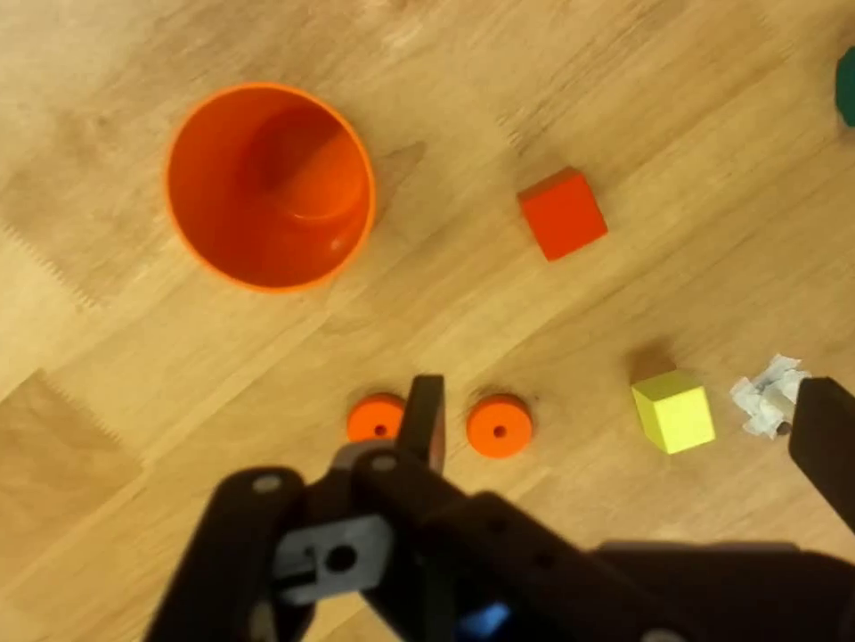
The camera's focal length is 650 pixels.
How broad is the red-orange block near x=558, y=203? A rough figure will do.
I'd estimate 3 cm.
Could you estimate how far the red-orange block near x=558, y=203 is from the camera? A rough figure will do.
Looks like 31 cm.
